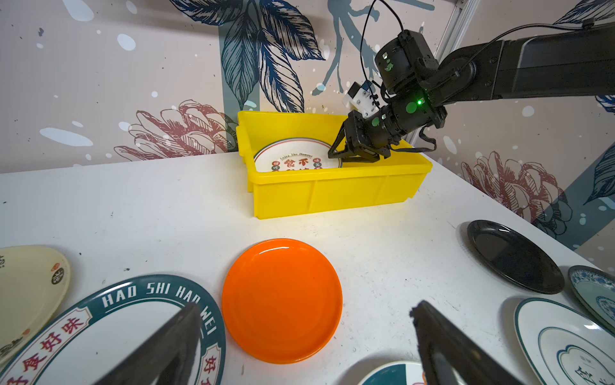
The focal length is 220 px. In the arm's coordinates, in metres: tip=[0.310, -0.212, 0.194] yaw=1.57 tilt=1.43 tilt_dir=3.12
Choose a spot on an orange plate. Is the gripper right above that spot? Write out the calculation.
Orange plate: pixel (282, 287)
Spot straight below the gripper: below the image
Error right in the image: about -0.002 m
Error up in the image: about 0.118 m
Image right, in the arm's axes = (cos(yaw), sin(yaw)) = (cos(1.57), sin(1.57)) = (0.001, 1.000)
Image up, in the arm's axes = (-sin(yaw), cos(yaw)) = (-1.000, 0.001)
Move = error right * image right + error up * image up = -0.002 * (0.001, 1.000) + 0.118 * (-1.000, 0.001) = (-0.118, -0.002) m
New position = tip + move = (0.310, -0.212) + (-0.118, -0.002) = (0.192, -0.214) m
Length of the move = sqrt((-0.118)^2 + (-0.002)^2) = 0.118 m
Lined up (within 0.02 m)? 0.118 >= 0.02, so no
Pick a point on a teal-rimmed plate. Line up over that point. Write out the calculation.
Teal-rimmed plate: pixel (88, 340)
Spot straight below the gripper: below the image
Error right in the image: about -0.192 m
Error up in the image: about 0.046 m
Image right, in the arm's axes = (cos(yaw), sin(yaw)) = (cos(1.57), sin(1.57)) = (0.001, 1.000)
Image up, in the arm's axes = (-sin(yaw), cos(yaw)) = (-1.000, 0.001)
Move = error right * image right + error up * image up = -0.192 * (0.001, 1.000) + 0.046 * (-1.000, 0.001) = (-0.046, -0.192) m
New position = tip + move = (0.310, -0.212) + (-0.046, -0.192) = (0.264, -0.404) m
Length of the move = sqrt((-0.046)^2 + (-0.192)^2) = 0.197 m
Lined up before moving (within 0.02 m)? 0.197 >= 0.02, so no
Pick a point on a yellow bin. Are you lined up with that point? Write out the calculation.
Yellow bin: pixel (289, 193)
Spot straight below the gripper: below the image
Error right in the image: about -0.008 m
Error up in the image: about 0.244 m
Image right, in the arm's axes = (cos(yaw), sin(yaw)) = (cos(1.57), sin(1.57)) = (0.001, 1.000)
Image up, in the arm's axes = (-sin(yaw), cos(yaw)) = (-1.000, 0.001)
Move = error right * image right + error up * image up = -0.008 * (0.001, 1.000) + 0.244 * (-1.000, 0.001) = (-0.244, -0.008) m
New position = tip + move = (0.310, -0.212) + (-0.244, -0.008) = (0.066, -0.220) m
Length of the move = sqrt((-0.244)^2 + (-0.008)^2) = 0.244 m
Lined up (within 0.02 m)? 0.244 >= 0.02, so no
